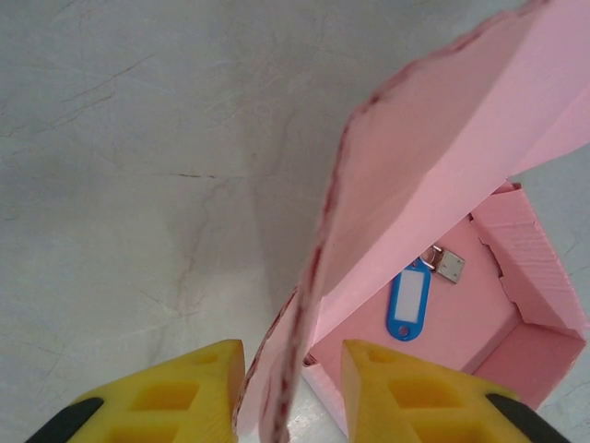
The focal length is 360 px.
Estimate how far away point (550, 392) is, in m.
0.207
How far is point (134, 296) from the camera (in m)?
0.170
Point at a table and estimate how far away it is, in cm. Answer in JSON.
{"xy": [138, 185], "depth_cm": 17.3}
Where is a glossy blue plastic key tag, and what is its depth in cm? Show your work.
Position in the image: (408, 304)
Opposite edges: (389, 296), (427, 302)
Size in pixels = sqrt((427 - 389)^2 + (302 - 296)^2) = 38 px
Real size ≈ 2.4 cm
Distance from the camera = focal length * real size / size in pixels = 360 * 2.4 / 38 = 22.7 cm
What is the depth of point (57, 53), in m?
0.163
